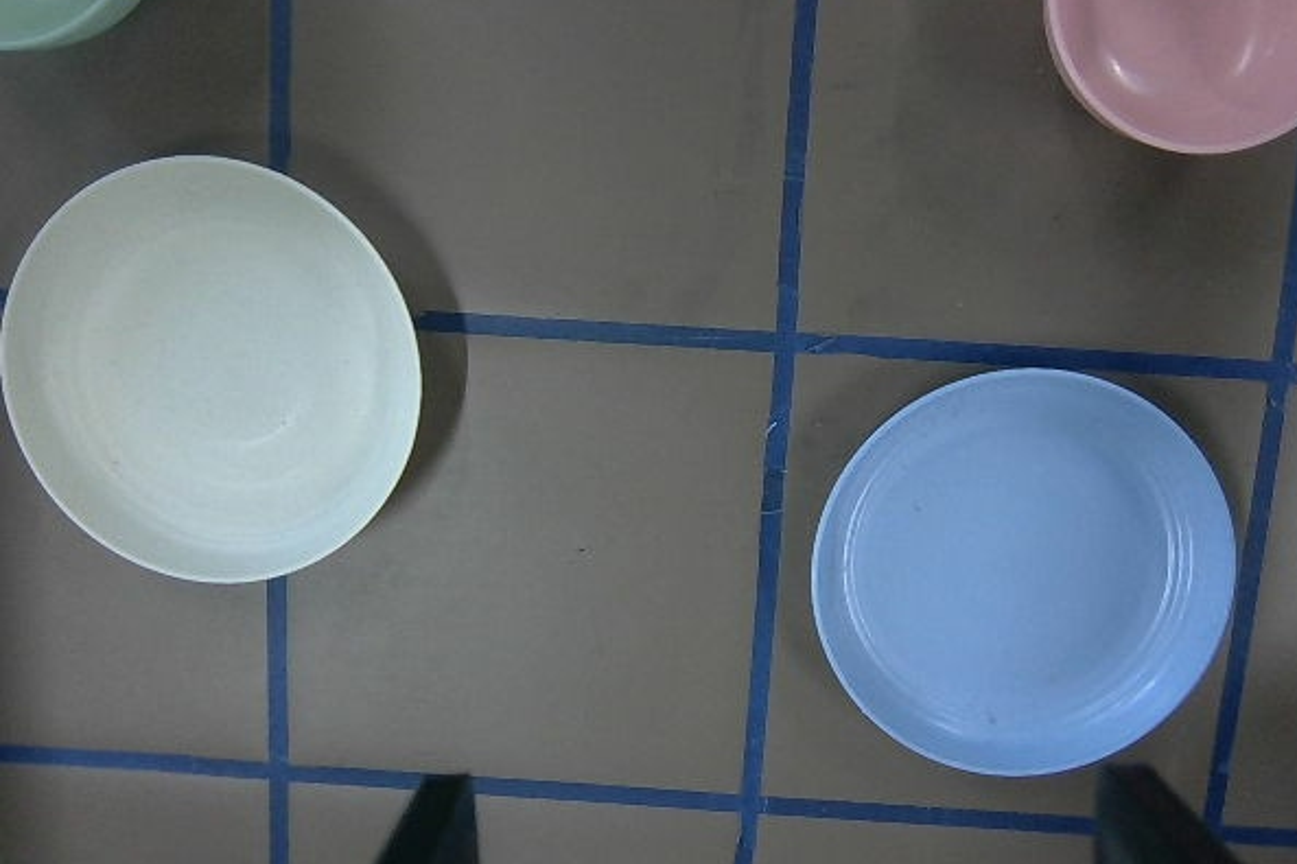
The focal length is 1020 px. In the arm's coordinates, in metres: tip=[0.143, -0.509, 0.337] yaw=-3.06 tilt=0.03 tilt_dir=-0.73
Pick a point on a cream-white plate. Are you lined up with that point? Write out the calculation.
Cream-white plate: at (213, 368)
Going straight down, the gripper lands at: (748, 488)
Offset right in the image ≈ -0.256 m
Offset up in the image ≈ 0.064 m
Image right, in the arm's axes = (cos(yaw), sin(yaw)) = (cos(-3.06), sin(-3.06)) = (-0.997, -0.082)
Image up, in the arm's axes = (-sin(yaw), cos(yaw)) = (0.082, -0.997)
Move = offset right · image right + offset up · image up = -0.256 · (-0.997, -0.082) + 0.064 · (0.082, -0.997) = (0.260, -0.043) m
Goal = tip + move = (0.143, -0.509) + (0.260, -0.043) = (0.403, -0.552) m
Length of the move = √(0.260² + (-0.043)²) = 0.264 m
Lined up (within 0.02 m)? 0.264 ≥ 0.02, so no
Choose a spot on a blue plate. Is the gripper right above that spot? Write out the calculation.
Blue plate: at (1026, 569)
Going straight down, the gripper lands at: (748, 488)
Offset right in the image ≈ 0.136 m
Offset up in the image ≈ -0.043 m
Image right, in the arm's axes = (cos(yaw), sin(yaw)) = (cos(-3.06), sin(-3.06)) = (-0.997, -0.082)
Image up, in the arm's axes = (-sin(yaw), cos(yaw)) = (0.082, -0.997)
Move = offset right · image right + offset up · image up = 0.136 · (-0.997, -0.082) + (-0.043) · (0.082, -0.997) = (-0.139, 0.032) m
Goal = tip + move = (0.143, -0.509) + (-0.139, 0.032) = (0.004, -0.477) m
Length of the move = √((-0.139)² + 0.032²) = 0.143 m
Lined up (within 0.02 m)? 0.143 ≥ 0.02, so no
